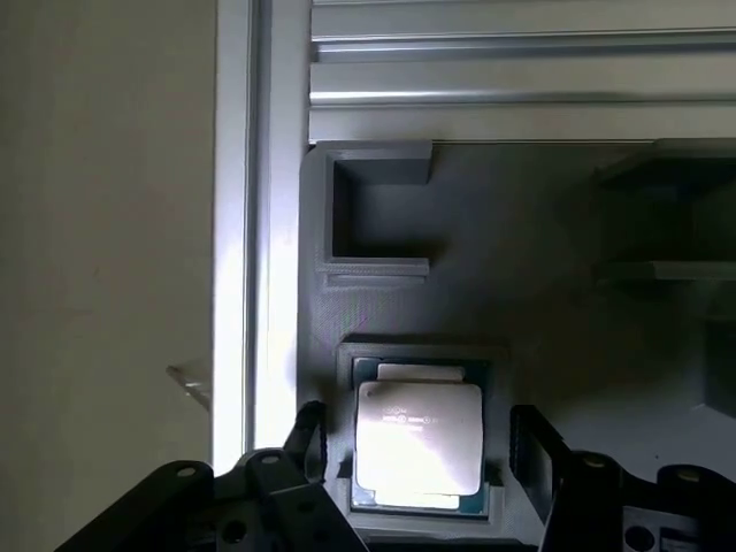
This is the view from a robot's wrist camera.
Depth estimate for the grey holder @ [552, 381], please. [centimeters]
about 15.7 centimeters

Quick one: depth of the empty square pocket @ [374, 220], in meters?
about 0.160 meters

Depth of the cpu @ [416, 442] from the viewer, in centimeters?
about 14.6 centimeters

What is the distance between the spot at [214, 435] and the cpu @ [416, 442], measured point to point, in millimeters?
about 79 millimeters

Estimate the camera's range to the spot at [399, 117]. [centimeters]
about 16.6 centimeters

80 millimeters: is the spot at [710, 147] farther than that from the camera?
yep

